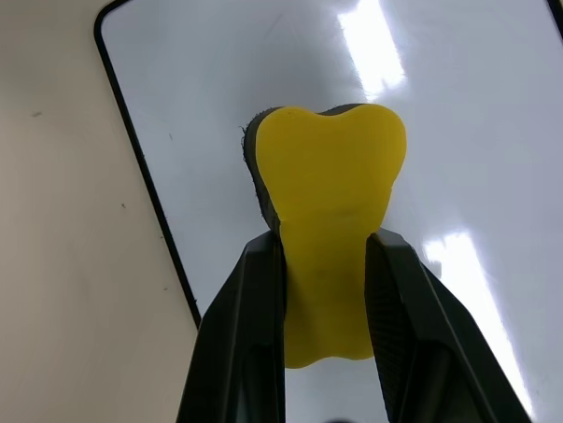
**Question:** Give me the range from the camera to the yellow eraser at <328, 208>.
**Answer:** About 87 mm

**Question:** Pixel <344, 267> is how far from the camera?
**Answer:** About 90 mm

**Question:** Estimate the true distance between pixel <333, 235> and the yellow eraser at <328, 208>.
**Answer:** About 7 mm

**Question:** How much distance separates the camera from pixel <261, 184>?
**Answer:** About 91 mm

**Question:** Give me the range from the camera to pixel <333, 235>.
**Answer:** About 88 mm

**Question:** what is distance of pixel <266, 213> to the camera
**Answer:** About 98 mm

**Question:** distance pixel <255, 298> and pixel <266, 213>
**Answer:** About 33 mm

